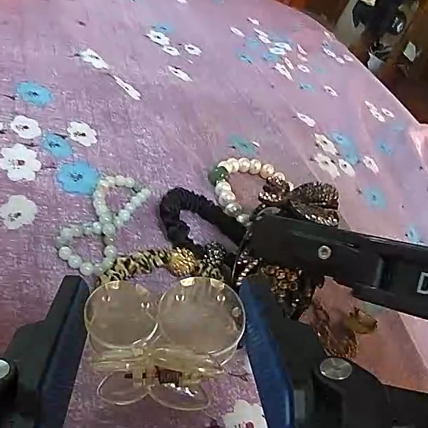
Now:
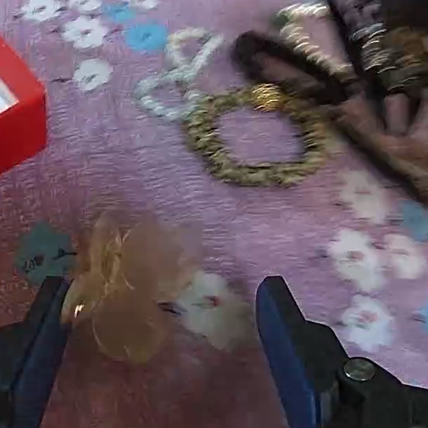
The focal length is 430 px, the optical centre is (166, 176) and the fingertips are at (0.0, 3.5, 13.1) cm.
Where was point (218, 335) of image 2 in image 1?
out of view
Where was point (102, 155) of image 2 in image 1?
[12, 302]
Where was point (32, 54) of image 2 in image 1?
out of view
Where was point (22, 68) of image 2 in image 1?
out of view
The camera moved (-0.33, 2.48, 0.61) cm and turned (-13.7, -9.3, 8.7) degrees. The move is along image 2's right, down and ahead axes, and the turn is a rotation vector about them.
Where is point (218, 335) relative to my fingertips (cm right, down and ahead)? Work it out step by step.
Same point in image 1: out of view, so can't triangulate
Depth by eye ≈ 13.0 cm
Right of the camera ≈ 1.7 cm
Down from the camera ≈ 5.1 cm
From the fingertips = (right, down, depth) - fingertips = (1.7, 5.1, 13.0) - (0.0, 3.5, 13.1) = (1.7, 1.6, -0.1) cm
Between the fingers? maybe
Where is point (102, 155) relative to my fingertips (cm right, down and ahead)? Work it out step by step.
Same point in image 1: (12, 302)
Lens distortion: too large to triangulate
Depth by eye ≈ 16.6 cm
Right of the camera = (x - centre x) · depth / focal length = (102 - 166) · 16.6 / 430 = -2.5 cm
Down from the camera = (y - centre y) · depth / focal length = (155 - 176) · 16.6 / 430 = -0.8 cm
From the fingertips = (right, down, depth) - fingertips = (-2.5, -0.8, 16.6) - (0.0, 3.5, 13.1) = (-2.5, -4.3, 3.5) cm
Between the fingers? no
